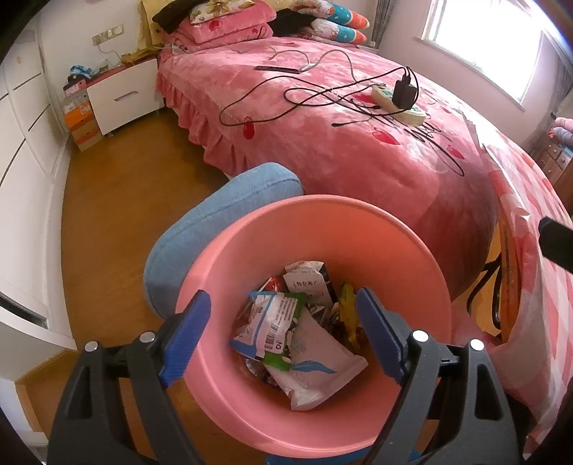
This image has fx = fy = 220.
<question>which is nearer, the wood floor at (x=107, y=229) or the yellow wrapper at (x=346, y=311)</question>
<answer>It looks like the yellow wrapper is nearer.</answer>
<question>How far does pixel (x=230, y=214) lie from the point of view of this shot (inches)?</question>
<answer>Maybe 9.0 inches.</answer>
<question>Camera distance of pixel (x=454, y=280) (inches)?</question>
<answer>Around 9.2 inches.</answer>
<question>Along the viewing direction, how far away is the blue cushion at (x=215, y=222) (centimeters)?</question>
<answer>About 21.8 centimeters from the camera.</answer>
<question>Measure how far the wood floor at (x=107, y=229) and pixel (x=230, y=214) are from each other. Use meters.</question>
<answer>Looks like 0.851 meters.</answer>
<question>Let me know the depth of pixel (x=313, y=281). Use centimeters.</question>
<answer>About 26.5 centimeters.</answer>
